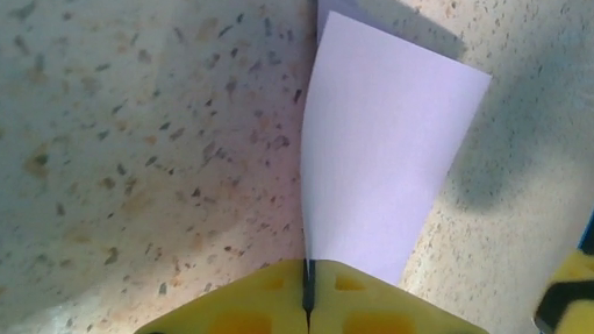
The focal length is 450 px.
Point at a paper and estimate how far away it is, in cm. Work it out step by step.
Location: (392, 105)
Edge pixels: (306, 250), (403, 39)
Span in the image = sqrt((403 - 306)^2 + (250 - 39)^2) = 232 px
Real span ≈ 6.5 cm
Distance = focal length * real span / span in the image = 450 * 6.5 / 232 = 12.6 cm
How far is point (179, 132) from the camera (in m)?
0.089
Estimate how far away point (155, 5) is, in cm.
7.8
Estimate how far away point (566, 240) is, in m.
0.468
